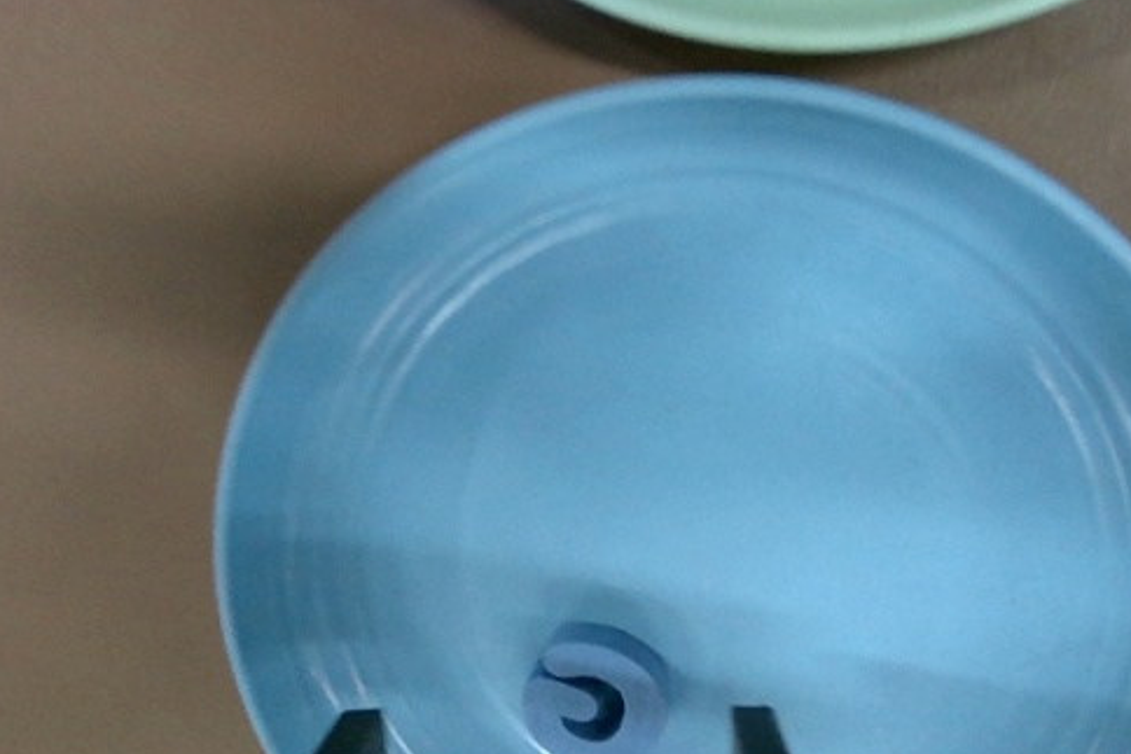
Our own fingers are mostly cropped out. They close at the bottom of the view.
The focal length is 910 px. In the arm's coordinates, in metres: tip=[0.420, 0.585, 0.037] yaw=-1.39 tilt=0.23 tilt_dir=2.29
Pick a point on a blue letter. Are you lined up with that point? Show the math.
Blue letter: at (594, 694)
Where the gripper would land: (596, 656)
Offset right in the picture ≈ -0.001 m
Offset up in the picture ≈ -0.010 m
Picture right, in the arm's axes = (cos(yaw), sin(yaw)) = (cos(-1.39), sin(-1.39)) = (0.180, -0.984)
Picture up, in the arm's axes = (-sin(yaw), cos(yaw)) = (0.984, 0.180)
Move = offset right * picture right + offset up * picture up = -0.001 * (0.180, -0.984) + (-0.010) * (0.984, 0.180) = (-0.010, -0.001) m
New position = tip + move = (0.420, 0.585) + (-0.010, -0.001) = (0.410, 0.584) m
Distance to move = sqrt((-0.010)^2 + (-0.001)^2) = 0.010 m
Lined up (within 0.02 m)? 0.010 < 0.02, so yes
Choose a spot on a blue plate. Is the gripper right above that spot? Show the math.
Blue plate: at (989, 435)
Where the gripper would land: (596, 656)
Offset right in the picture ≈ 0.078 m
Offset up in the picture ≈ 0.050 m
Picture right, in the arm's axes = (cos(yaw), sin(yaw)) = (cos(-1.39), sin(-1.39)) = (0.180, -0.984)
Picture up, in the arm's axes = (-sin(yaw), cos(yaw)) = (0.984, 0.180)
Move = offset right * picture right + offset up * picture up = 0.078 * (0.180, -0.984) + 0.050 * (0.984, 0.180) = (0.063, -0.068) m
New position = tip + move = (0.420, 0.585) + (0.063, -0.068) = (0.483, 0.517) m
Distance to move = sqrt(0.063^2 + (-0.068)^2) = 0.093 m
Lined up (within 0.02 m)? 0.093 >= 0.02, so no
